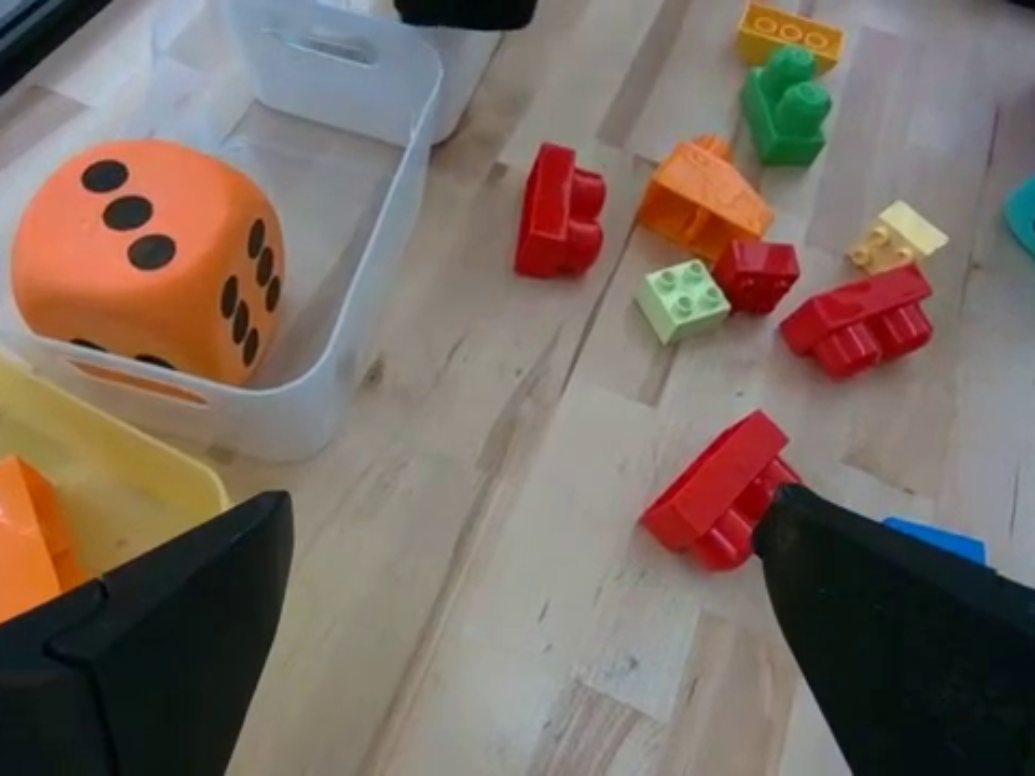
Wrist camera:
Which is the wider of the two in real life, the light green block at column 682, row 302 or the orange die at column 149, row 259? The orange die.
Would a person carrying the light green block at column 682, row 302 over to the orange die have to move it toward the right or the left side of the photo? Left.
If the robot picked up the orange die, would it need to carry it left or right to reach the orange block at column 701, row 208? Right.
